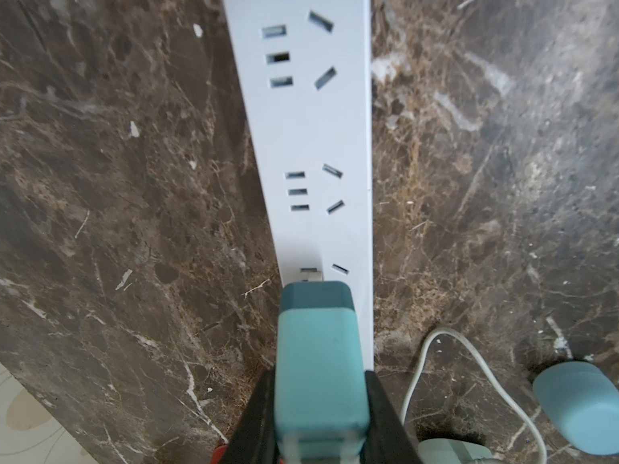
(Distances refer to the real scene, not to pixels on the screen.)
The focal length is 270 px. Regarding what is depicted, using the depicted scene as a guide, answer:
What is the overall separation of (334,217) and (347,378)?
0.055m

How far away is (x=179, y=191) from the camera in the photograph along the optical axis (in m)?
0.150

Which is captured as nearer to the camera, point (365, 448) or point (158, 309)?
point (365, 448)

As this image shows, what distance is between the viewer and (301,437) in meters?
0.068

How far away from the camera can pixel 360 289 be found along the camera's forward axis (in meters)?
0.123

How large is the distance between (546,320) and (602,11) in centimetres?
14.1

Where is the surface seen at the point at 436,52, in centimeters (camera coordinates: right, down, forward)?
(4.9, -6.5, 10.2)

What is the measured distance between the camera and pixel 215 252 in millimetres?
167

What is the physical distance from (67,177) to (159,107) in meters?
0.076

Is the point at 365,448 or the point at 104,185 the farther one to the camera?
the point at 104,185

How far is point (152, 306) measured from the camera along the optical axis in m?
0.200

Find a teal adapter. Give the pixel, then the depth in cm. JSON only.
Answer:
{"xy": [318, 356], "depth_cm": 7.8}

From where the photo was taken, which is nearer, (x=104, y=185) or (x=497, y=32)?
(x=497, y=32)

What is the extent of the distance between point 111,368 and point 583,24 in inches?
14.49

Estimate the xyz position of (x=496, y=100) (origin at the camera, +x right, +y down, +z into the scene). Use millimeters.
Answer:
(76, -50, 106)

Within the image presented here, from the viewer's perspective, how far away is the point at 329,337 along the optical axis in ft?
0.270

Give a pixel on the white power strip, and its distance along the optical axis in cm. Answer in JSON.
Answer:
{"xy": [312, 116], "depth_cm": 9.1}

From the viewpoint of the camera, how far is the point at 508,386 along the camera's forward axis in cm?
18.4

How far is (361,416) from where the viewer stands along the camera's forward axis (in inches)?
2.71
